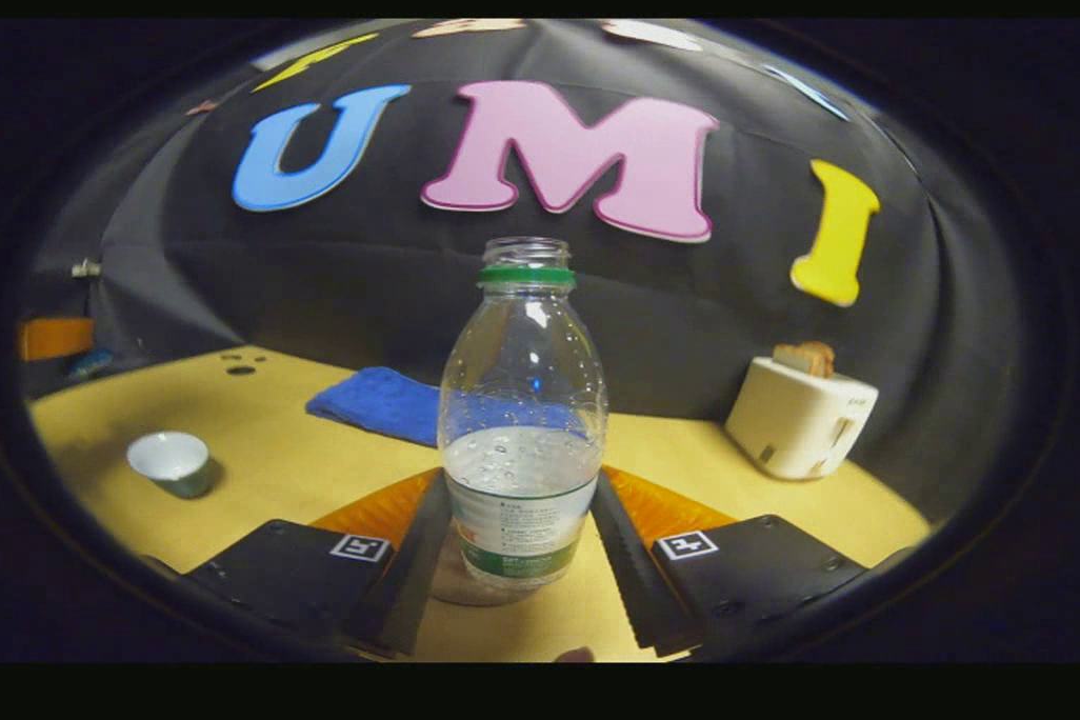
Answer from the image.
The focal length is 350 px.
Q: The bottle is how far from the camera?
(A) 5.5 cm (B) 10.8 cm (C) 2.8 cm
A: (B)
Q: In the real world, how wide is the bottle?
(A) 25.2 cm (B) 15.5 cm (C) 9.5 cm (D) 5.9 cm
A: (D)
